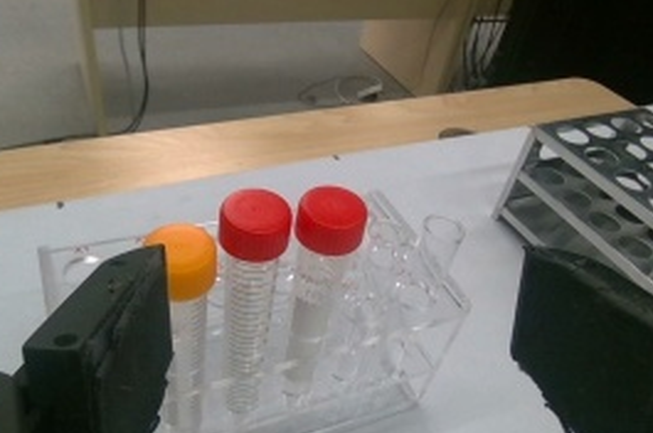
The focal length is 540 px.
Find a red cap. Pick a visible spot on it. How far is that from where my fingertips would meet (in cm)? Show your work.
Where the fingertips would meet: at (335, 282), depth ≈ 11.2 cm
Red cap: at (255, 212), depth ≈ 15.2 cm
Forward = object depth − fingertip depth = 15.2 − 11.2 = 4.0 cm
Right of the fingertips ≈ -1.9 cm
Down from the fingertips ≈ -1.9 cm
Straight-line distance = √(forward² + right² + down²) = √(4.0² + (-1.9)² + (-1.9)²) = 4.8 cm
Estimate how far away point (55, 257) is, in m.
0.208
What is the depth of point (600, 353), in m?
0.078
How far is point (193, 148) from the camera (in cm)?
43.4
